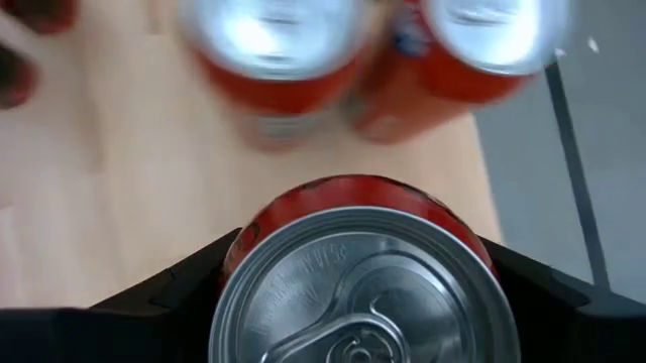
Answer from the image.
- remaining stroke from fingertips to the red can located at (47, 15): 25.7 cm
- sideways alignment to the red can located at (47, 15): 27.7 cm left
- Own-frame vertical end effector shift toward the red can located at (47, 15): up
